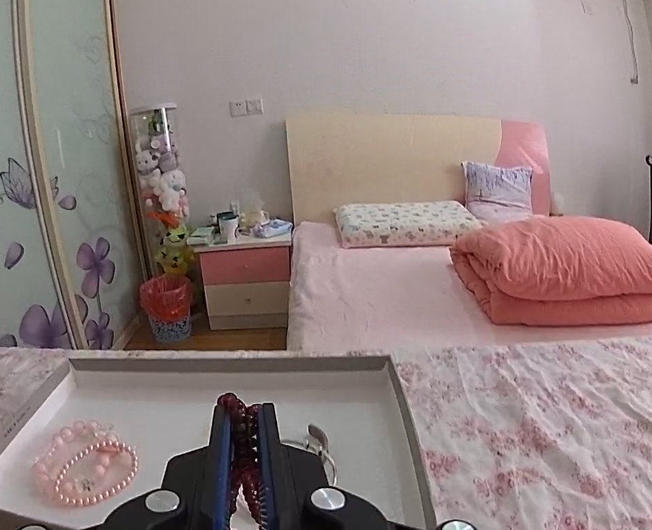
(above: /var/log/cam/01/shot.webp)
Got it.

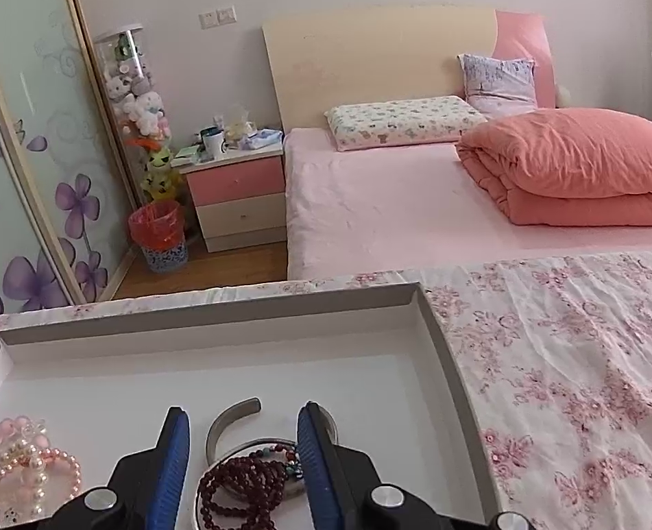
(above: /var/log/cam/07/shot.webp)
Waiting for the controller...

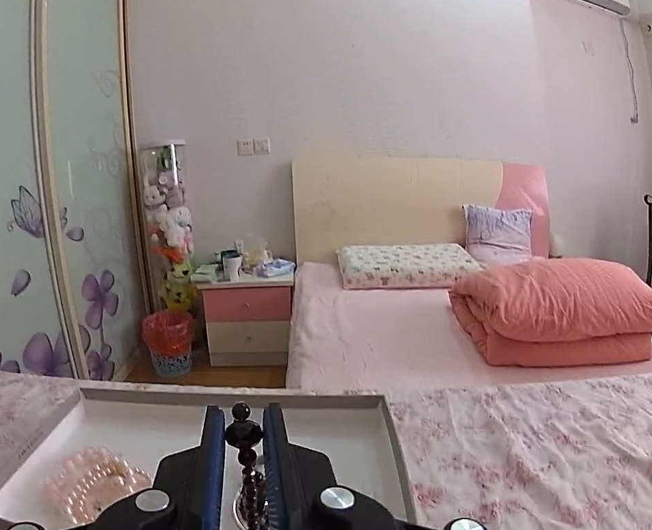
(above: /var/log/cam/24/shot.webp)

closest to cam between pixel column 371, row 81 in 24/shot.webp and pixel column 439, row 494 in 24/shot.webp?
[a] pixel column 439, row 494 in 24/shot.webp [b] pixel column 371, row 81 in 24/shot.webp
[a] pixel column 439, row 494 in 24/shot.webp
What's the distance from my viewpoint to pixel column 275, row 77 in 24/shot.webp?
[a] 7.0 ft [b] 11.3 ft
[a] 7.0 ft
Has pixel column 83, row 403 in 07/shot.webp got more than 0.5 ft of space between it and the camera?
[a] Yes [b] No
[a] Yes
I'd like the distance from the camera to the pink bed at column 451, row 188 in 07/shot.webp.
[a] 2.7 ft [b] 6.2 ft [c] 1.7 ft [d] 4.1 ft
[d] 4.1 ft
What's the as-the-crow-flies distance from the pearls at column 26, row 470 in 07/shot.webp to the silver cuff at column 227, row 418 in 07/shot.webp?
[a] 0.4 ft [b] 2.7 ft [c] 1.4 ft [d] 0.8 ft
[a] 0.4 ft
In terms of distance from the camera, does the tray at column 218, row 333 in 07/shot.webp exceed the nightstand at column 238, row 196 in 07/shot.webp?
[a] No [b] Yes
[a] No
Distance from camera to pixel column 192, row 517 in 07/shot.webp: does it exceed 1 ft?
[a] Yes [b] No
[b] No
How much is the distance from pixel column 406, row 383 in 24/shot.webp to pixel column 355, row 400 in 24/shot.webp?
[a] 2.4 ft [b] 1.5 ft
[a] 2.4 ft
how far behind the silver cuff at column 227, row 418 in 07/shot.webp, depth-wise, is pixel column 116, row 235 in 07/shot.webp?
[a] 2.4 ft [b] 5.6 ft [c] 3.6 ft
[b] 5.6 ft
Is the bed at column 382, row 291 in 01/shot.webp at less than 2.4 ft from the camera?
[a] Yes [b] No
[b] No
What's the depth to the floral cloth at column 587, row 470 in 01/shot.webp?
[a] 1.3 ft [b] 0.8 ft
[b] 0.8 ft
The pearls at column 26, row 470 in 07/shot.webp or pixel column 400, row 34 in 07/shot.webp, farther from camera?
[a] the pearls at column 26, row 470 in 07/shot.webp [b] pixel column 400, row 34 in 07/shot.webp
[b] pixel column 400, row 34 in 07/shot.webp
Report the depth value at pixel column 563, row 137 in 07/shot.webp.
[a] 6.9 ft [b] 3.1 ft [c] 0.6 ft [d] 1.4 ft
[b] 3.1 ft
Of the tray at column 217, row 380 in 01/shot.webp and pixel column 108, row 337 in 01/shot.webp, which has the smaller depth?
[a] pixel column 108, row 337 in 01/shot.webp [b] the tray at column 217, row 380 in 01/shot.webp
[b] the tray at column 217, row 380 in 01/shot.webp
